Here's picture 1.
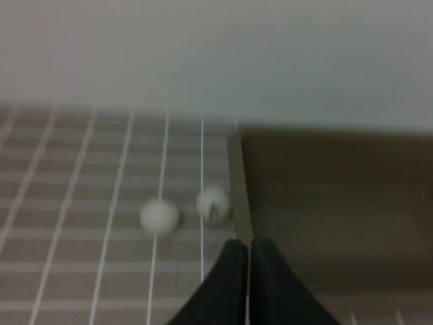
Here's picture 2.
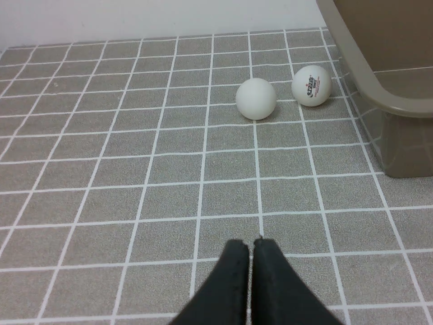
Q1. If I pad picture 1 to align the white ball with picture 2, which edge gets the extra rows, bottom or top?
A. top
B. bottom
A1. B. bottom

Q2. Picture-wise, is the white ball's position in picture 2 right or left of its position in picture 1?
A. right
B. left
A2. A. right

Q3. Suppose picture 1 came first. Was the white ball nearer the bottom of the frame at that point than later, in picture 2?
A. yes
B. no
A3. A. yes

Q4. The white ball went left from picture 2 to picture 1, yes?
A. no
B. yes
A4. B. yes

